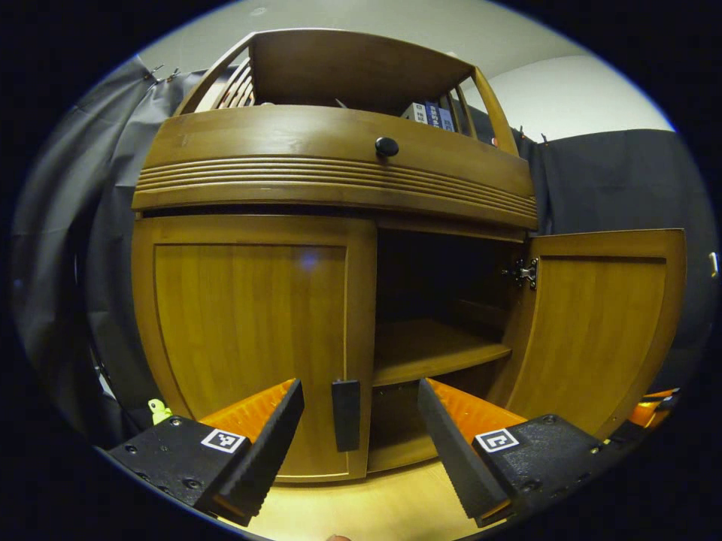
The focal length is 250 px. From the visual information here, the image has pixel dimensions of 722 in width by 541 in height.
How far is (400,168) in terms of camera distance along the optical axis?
23.2cm

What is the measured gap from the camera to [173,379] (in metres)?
0.173

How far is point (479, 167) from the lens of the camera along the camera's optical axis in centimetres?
26.3

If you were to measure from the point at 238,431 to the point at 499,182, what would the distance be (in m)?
0.383

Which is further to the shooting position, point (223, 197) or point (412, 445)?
point (412, 445)

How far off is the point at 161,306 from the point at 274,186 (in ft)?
0.558

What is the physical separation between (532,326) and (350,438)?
12.02 inches

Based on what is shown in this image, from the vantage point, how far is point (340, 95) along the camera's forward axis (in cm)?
53.8

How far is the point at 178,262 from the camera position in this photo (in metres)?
0.175

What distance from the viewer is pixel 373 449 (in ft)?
1.041

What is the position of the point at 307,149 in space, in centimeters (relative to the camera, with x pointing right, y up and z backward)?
(-5.2, 13.3, -20.3)

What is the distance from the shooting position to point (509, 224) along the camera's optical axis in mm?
278

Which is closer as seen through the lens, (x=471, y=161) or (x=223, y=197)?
(x=223, y=197)

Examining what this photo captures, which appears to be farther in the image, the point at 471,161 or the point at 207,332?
the point at 471,161

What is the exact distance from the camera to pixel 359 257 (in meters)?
0.233

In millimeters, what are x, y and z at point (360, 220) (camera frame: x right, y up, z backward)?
(0, 55, -230)

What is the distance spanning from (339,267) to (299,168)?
0.115 metres
